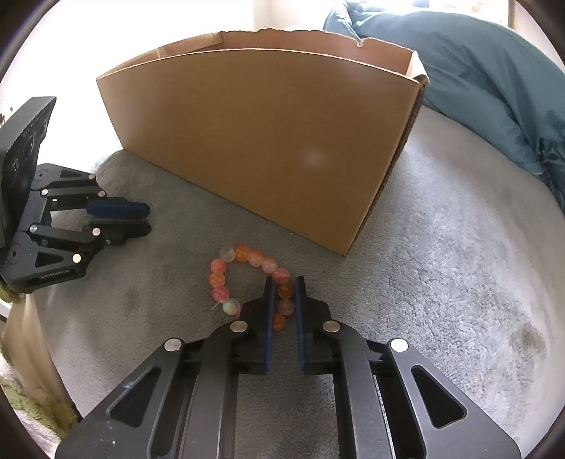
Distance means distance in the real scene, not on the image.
[request] distance between the spot at pixel <320, 310> and the spot at pixel <244, 328>? A rough figure will do. Use a full sentence.
[reply] The estimated distance from the spot at pixel <244, 328> to the spot at pixel <320, 310> is 3 centimetres.
[request] distance between the spot at pixel <346, 77> and the spot at pixel <303, 281>? A rough figure will do. Use a full sentence.
[reply] The estimated distance from the spot at pixel <303, 281> to the spot at pixel <346, 77> is 10 centimetres.
[request] distance between the spot at pixel <104, 213> and the spot at pixel <317, 345>? A rough figure will do. Use a full sentence.
[reply] The estimated distance from the spot at pixel <317, 345> to the spot at pixel <104, 213> is 19 centimetres.
